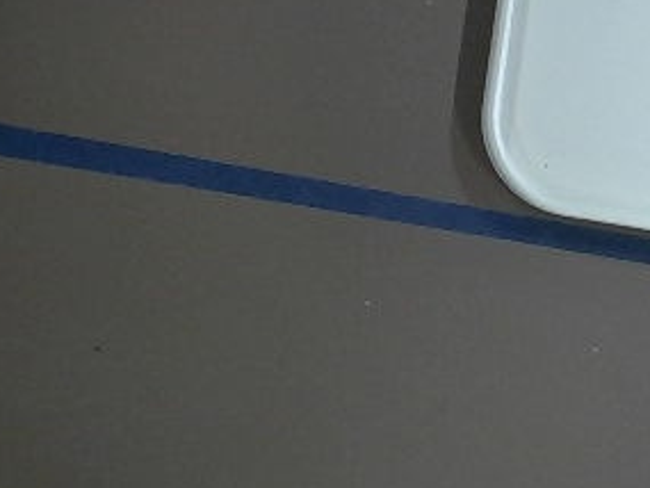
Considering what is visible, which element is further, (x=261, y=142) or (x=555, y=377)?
(x=555, y=377)

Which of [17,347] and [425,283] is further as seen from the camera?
[425,283]

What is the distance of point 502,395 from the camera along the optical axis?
37.6 cm

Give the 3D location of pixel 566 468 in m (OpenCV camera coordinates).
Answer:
(0.088, 0.082, 0.382)

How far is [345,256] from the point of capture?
1.192ft

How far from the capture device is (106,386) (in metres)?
0.34

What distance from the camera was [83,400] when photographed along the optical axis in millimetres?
343

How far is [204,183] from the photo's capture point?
35.3 cm

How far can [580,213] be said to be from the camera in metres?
0.38

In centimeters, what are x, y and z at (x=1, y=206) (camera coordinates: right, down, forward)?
(-9.9, -1.2, 33.8)

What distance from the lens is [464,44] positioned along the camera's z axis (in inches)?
14.77

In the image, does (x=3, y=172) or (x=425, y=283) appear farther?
(x=425, y=283)

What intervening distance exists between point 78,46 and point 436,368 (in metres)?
0.16

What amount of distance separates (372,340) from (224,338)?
0.05 metres

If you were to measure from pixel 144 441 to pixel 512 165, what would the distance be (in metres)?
0.16

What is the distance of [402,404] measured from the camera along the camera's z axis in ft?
1.21

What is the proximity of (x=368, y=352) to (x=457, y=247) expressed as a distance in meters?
0.05

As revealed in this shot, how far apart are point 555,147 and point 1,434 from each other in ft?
0.69

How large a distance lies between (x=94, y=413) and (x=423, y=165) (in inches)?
5.37

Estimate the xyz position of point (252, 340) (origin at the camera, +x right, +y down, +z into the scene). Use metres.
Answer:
(-0.024, 0.032, 0.355)

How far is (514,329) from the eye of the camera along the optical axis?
1.239ft
